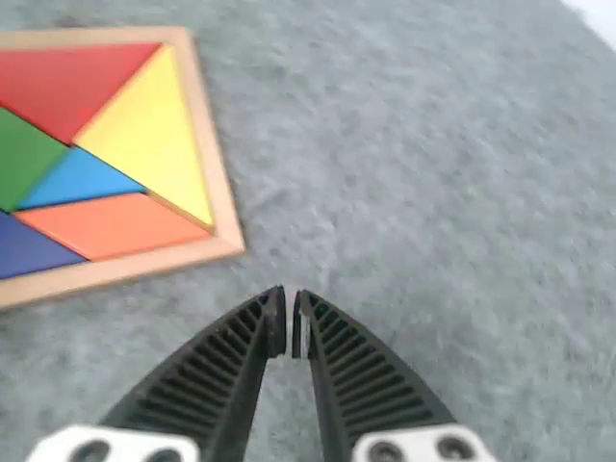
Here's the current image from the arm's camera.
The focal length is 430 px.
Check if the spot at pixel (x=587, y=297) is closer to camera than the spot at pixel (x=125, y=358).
no

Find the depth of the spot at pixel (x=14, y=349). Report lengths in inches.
Looks like 6.4 inches.

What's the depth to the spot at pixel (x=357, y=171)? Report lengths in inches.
It's about 9.1 inches away.

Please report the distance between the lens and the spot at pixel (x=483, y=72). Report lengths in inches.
11.2 inches.

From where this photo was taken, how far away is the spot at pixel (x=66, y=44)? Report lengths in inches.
7.8 inches, roughly.

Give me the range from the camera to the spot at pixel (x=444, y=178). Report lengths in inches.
Around 9.8 inches.

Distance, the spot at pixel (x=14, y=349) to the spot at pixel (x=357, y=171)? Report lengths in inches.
Around 6.7 inches.

